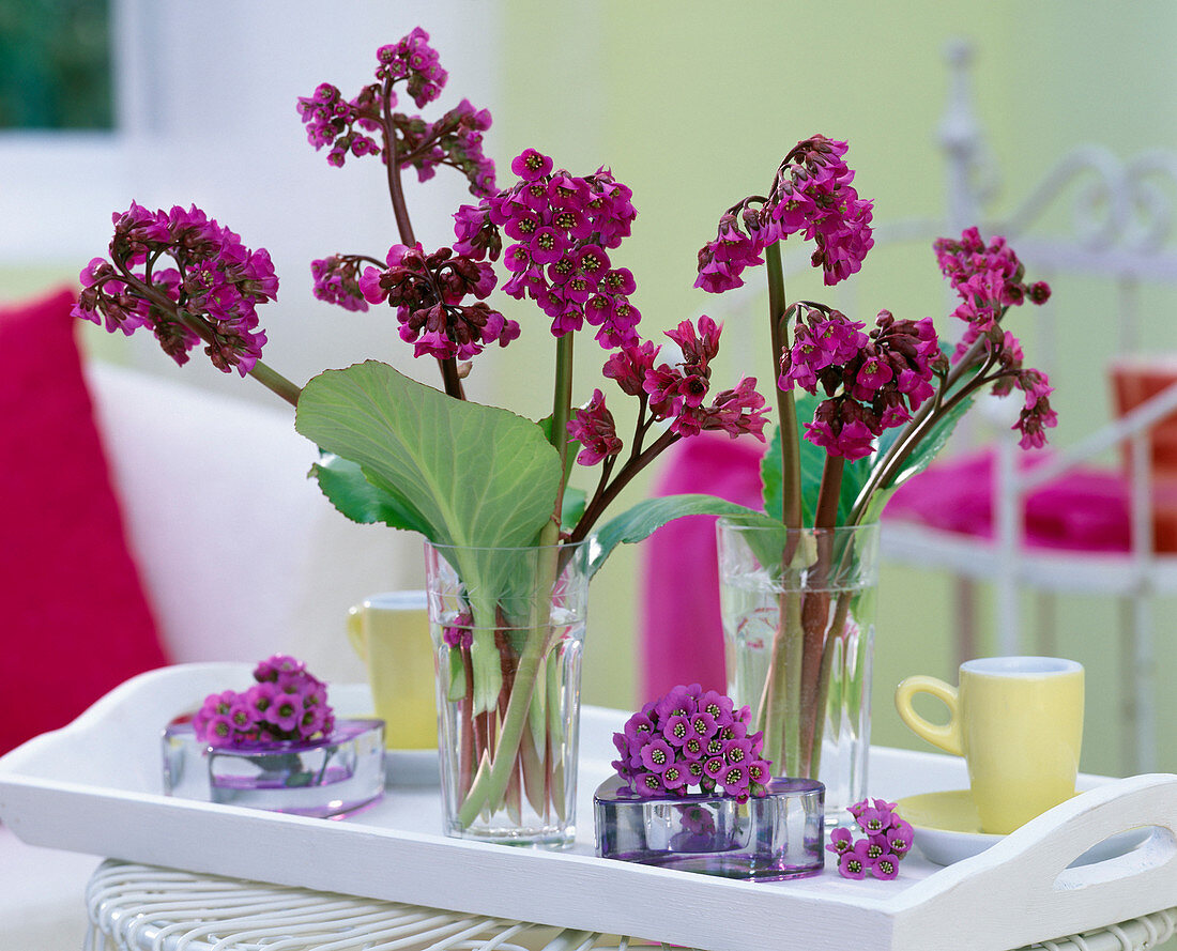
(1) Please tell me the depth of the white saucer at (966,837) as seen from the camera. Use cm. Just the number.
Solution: 102.6
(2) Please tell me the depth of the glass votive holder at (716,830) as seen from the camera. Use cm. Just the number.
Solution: 98.5
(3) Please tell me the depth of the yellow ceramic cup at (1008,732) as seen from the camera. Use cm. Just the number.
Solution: 103.6
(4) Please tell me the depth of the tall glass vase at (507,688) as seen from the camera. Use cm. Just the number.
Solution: 102.2
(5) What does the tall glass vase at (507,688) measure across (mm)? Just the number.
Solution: 63
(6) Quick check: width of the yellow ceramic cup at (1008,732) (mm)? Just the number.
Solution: 65
